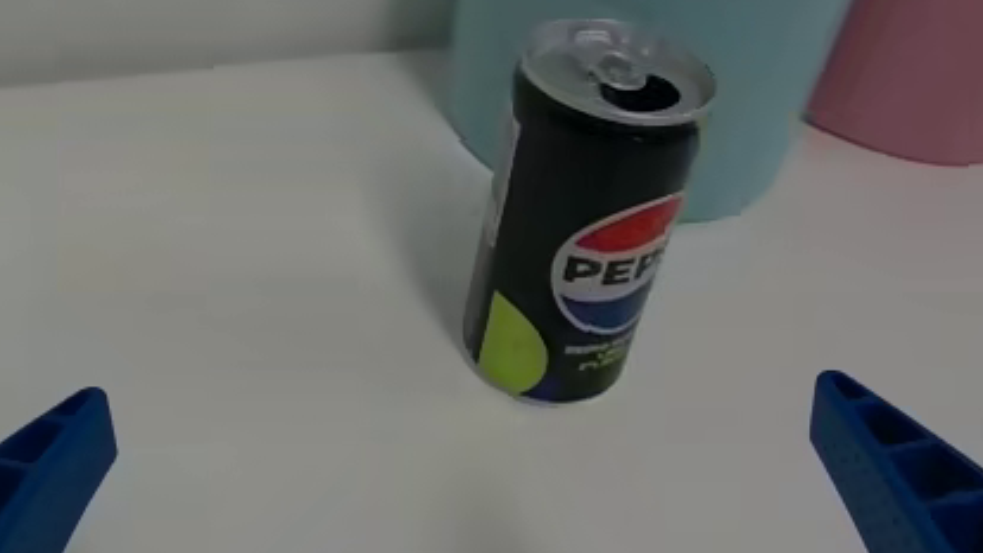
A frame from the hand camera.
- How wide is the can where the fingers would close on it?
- 0.048 m.
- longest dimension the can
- 0.109 m.
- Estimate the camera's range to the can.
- 0.230 m.
